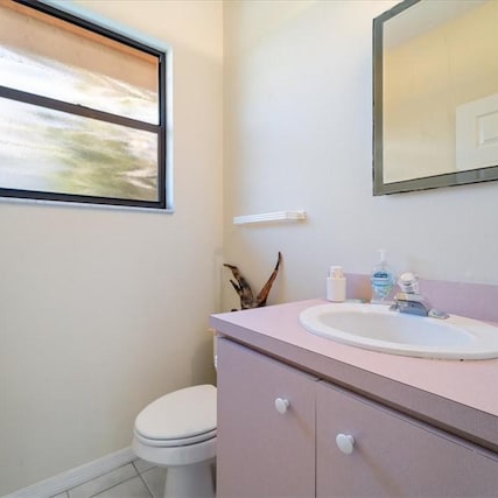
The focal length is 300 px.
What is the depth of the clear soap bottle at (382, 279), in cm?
106.6
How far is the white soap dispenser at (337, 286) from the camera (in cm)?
115.6
